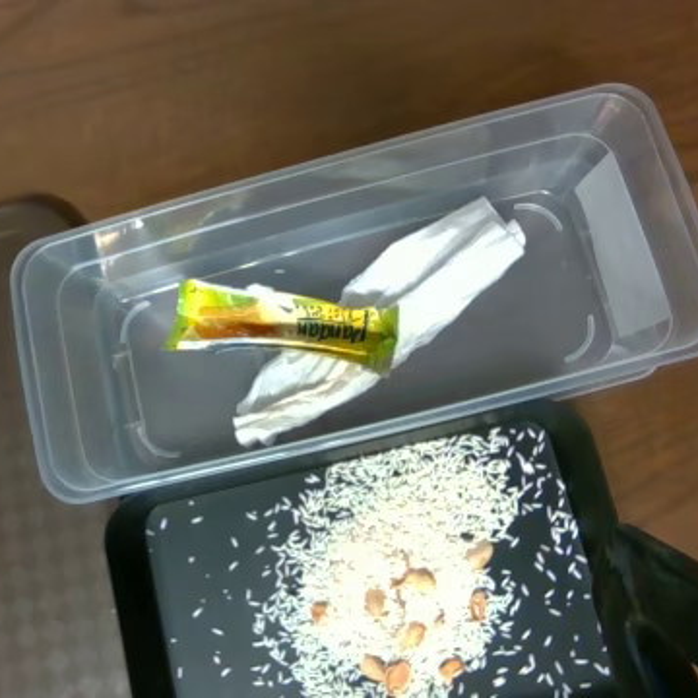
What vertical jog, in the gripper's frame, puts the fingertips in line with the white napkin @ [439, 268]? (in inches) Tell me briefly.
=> You'd move 1.5 inches down.
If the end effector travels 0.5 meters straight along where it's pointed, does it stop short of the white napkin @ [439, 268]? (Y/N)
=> N.
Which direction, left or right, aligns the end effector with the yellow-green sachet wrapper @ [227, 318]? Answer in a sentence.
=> Relative to the gripper, the yellow-green sachet wrapper @ [227, 318] is on the left.
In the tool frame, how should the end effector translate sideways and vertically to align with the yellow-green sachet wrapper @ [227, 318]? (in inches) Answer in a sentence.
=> The gripper should go 1.2 inches to the left and 2.7 inches down.
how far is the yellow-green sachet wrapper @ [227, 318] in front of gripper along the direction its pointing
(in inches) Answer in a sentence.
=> The fingertips would draw even with the yellow-green sachet wrapper @ [227, 318] after a forward move of 10.7 inches.
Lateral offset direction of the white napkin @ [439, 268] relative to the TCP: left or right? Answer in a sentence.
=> Compared with the jaws, the white napkin @ [439, 268] is off to the right.
